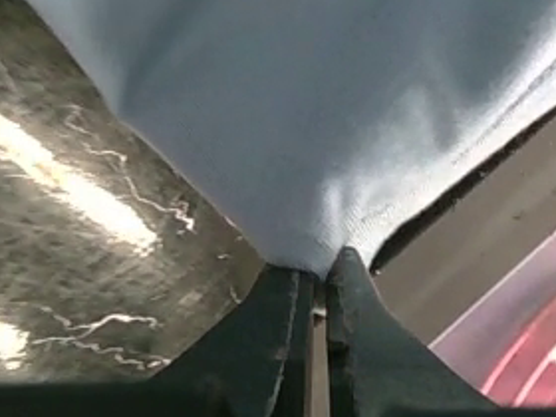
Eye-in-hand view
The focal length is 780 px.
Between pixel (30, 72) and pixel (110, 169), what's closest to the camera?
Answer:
pixel (30, 72)
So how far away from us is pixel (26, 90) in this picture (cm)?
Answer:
16.3
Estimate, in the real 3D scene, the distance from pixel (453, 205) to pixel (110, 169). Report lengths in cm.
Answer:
17.9
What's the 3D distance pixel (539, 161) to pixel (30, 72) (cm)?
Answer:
25.6
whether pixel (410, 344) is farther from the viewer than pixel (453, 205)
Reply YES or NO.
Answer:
NO.
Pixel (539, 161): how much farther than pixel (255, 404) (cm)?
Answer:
27.5
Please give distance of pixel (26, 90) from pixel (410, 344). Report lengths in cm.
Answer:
10.5
